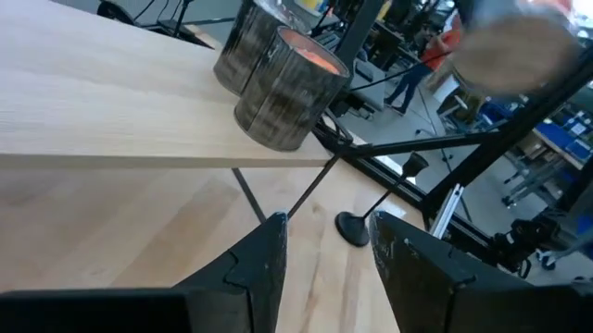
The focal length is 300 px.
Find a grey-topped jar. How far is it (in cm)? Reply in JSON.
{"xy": [299, 78], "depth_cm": 24.0}
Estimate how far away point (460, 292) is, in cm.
5.6
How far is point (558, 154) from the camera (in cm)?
392.8
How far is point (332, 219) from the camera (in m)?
0.504
